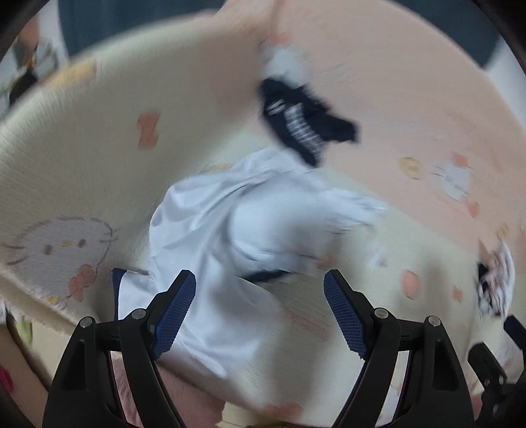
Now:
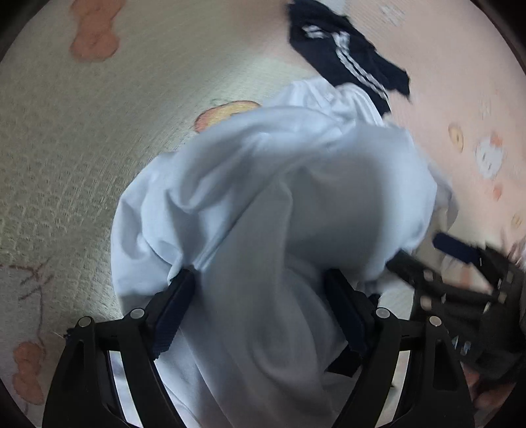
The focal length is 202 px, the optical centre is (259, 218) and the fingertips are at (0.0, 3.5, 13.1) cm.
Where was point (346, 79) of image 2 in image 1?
[290, 143]
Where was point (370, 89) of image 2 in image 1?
[304, 149]
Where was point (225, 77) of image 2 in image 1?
[214, 150]
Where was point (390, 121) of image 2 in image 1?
[320, 169]
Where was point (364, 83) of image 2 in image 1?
[302, 144]
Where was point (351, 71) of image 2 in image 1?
[295, 137]
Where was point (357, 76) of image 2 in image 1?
[299, 140]
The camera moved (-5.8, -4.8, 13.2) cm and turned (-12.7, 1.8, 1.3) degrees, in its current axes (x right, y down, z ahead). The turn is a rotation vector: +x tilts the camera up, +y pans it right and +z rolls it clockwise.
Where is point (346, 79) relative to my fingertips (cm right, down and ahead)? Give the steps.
In image 1: (290, 143)
Lens distortion: too large to triangulate
Depth by eye ≈ 19.0 cm
Right of the camera ≈ 10.8 cm
Down from the camera ≈ -17.3 cm
From the fingertips = (right, down, depth) - fingertips = (10.8, -17.3, 19.0) - (0.0, 3.5, 13.1) = (10.8, -20.8, 5.9) cm
Would the fingertips close on that exact spot? no
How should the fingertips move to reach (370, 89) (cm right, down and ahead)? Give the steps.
In image 1: (304, 149)
Lens distortion: too large to triangulate
Depth by eye ≈ 18.7 cm
Right of the camera ≈ 13.9 cm
Down from the camera ≈ -16.2 cm
From the fingertips = (right, down, depth) - fingertips = (13.9, -16.2, 18.7) - (0.0, 3.5, 13.1) = (13.9, -19.7, 5.6) cm
Would the fingertips close on that exact spot? no
